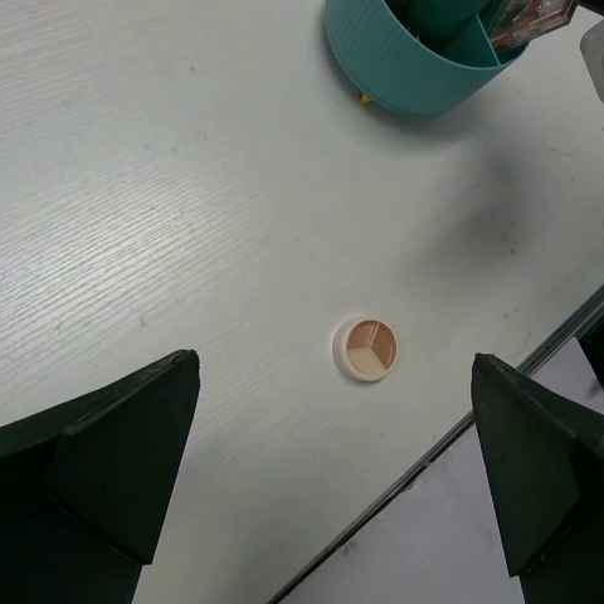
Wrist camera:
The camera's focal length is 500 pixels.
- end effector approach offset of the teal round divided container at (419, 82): 27.1 cm
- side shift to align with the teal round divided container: right 5.3 cm
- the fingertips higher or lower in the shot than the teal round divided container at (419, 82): lower
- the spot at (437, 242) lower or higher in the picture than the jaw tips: higher
